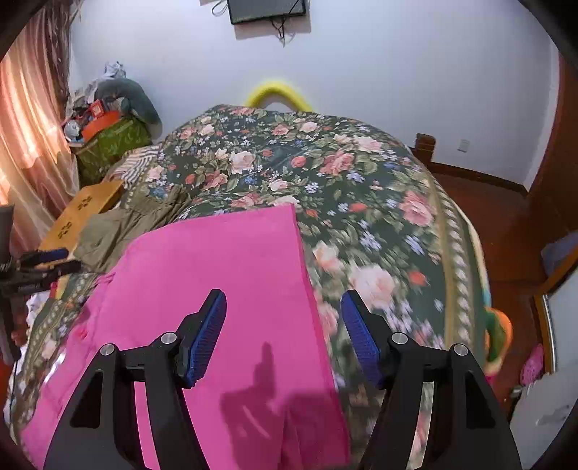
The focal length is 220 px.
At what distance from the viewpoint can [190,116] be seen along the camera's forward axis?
1255 millimetres

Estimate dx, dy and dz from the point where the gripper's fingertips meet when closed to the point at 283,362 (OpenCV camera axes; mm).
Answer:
(-1, 68, 40)

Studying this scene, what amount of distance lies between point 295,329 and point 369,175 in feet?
0.814

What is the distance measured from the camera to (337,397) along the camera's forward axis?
0.493ft

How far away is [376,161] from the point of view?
0.329 metres

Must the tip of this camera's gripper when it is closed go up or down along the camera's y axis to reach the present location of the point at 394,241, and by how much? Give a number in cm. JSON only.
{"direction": "up", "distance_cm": 3.4}

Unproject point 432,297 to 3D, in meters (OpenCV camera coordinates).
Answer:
(0.162, 0.062, 0.195)

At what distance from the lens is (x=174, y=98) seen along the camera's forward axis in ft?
3.774

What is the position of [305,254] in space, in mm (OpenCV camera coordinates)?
(24, 16, 230)

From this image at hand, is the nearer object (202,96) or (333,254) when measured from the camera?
(333,254)

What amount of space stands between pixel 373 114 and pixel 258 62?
2.365 ft

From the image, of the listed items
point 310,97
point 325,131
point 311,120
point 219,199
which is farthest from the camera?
point 310,97

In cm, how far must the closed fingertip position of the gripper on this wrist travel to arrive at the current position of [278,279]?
9.0

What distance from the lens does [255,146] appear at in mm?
454

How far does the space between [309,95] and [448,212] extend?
1.137 meters

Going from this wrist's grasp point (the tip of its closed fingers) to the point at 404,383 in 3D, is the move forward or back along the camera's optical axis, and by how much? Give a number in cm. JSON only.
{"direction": "back", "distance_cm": 7.9}

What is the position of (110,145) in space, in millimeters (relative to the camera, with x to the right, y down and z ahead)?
(-1091, -595, 1012)

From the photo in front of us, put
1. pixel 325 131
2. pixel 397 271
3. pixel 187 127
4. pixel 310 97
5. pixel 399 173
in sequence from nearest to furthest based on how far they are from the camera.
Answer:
pixel 397 271 < pixel 399 173 < pixel 325 131 < pixel 187 127 < pixel 310 97

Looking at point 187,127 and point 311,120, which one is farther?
point 187,127

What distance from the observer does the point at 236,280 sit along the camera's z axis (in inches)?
8.67

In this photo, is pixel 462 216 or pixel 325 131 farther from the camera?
pixel 325 131

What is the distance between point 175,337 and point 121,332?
0.596 feet

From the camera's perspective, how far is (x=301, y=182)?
0.364 m

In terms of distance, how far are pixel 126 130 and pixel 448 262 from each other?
1.729 meters

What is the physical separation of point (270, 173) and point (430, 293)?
0.332 m

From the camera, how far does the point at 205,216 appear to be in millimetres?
284

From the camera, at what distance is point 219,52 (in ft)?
2.984
